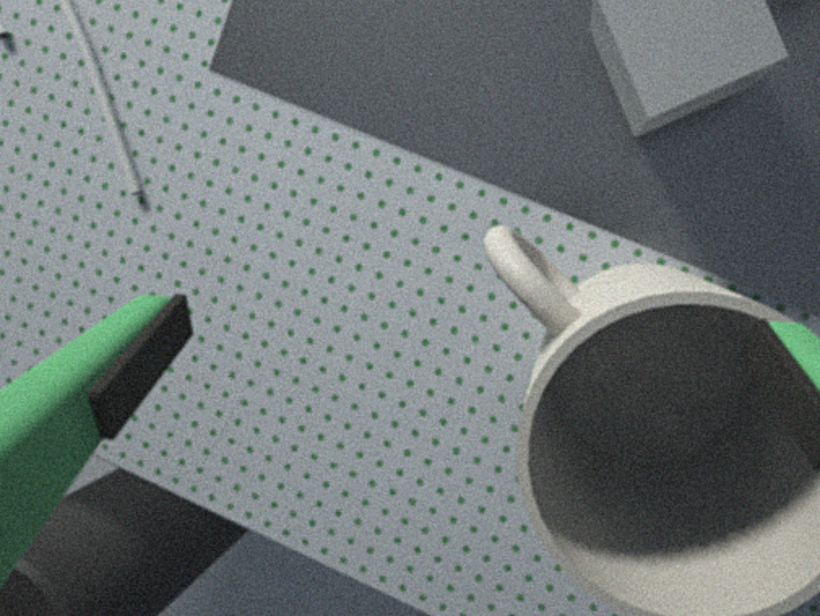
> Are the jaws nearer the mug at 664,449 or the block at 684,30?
block
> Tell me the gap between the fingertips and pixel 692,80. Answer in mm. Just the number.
144
